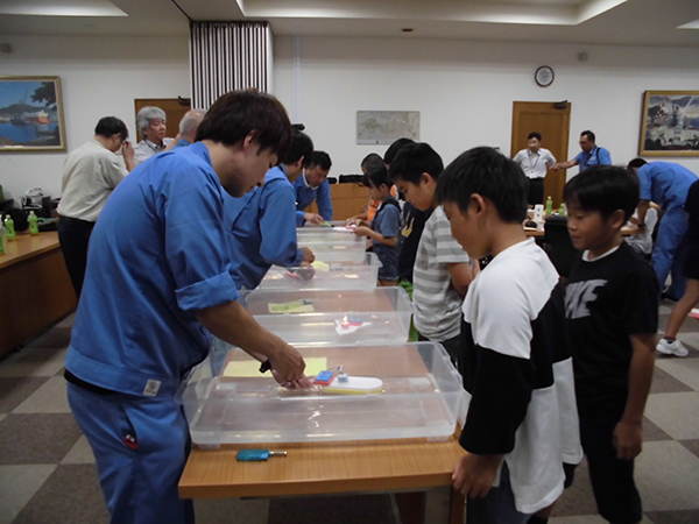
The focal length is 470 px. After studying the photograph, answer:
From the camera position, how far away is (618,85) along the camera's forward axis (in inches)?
275

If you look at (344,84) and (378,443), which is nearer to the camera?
(378,443)

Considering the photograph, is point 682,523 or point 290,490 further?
point 682,523

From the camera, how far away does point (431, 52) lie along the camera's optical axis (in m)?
6.60

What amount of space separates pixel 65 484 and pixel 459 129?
20.7ft

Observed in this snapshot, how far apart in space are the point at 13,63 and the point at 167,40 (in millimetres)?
2045

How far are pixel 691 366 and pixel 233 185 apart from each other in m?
3.23

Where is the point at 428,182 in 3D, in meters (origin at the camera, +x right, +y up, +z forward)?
(0.28, 0.28, 1.68)

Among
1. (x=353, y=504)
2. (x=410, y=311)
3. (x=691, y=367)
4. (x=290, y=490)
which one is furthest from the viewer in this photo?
(x=691, y=367)

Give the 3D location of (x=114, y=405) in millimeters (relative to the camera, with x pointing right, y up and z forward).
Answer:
(-458, -281, 923)

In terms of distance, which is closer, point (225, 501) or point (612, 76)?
point (225, 501)

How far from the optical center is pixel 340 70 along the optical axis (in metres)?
6.54

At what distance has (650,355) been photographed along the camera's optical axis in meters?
1.14

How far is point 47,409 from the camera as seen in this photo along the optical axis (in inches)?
100

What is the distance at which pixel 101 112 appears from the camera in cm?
646

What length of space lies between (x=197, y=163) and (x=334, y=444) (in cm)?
59

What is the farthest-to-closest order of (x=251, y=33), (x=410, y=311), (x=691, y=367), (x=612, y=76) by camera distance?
1. (x=612, y=76)
2. (x=251, y=33)
3. (x=691, y=367)
4. (x=410, y=311)

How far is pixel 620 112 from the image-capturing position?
7.08 m

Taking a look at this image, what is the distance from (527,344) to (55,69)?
7.48m

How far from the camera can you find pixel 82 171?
3145 millimetres

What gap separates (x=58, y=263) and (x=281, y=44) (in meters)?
4.19

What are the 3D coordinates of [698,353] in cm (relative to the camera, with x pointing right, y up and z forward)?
(235, -62, 318)

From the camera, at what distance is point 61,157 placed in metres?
6.53
